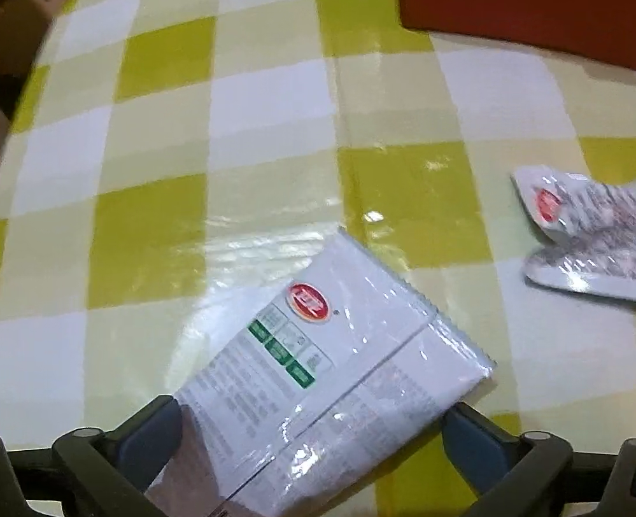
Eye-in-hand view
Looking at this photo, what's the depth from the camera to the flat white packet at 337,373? 14.3cm
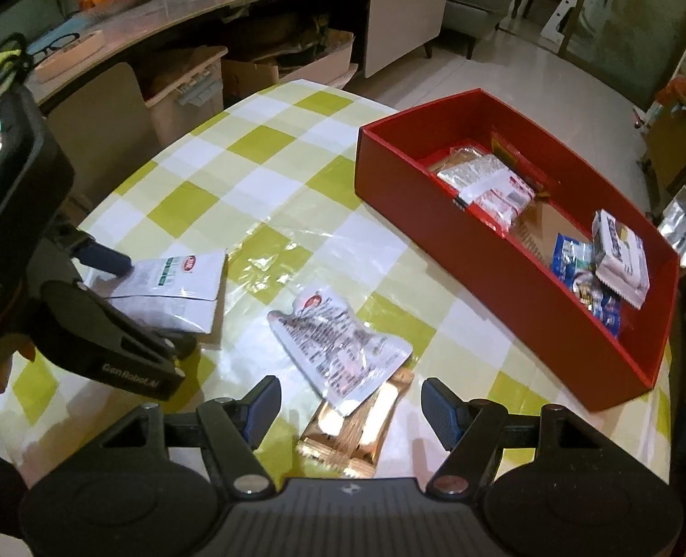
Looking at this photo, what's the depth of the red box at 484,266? 22.1cm
